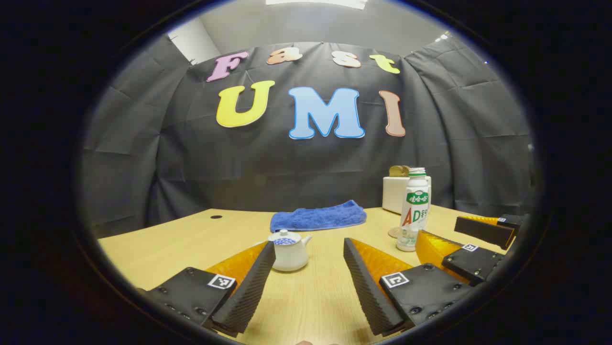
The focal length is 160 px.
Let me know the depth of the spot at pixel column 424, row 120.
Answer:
about 0.709 meters
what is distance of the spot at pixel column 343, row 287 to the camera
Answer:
about 0.193 meters
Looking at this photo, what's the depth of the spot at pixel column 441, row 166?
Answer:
about 0.664 meters
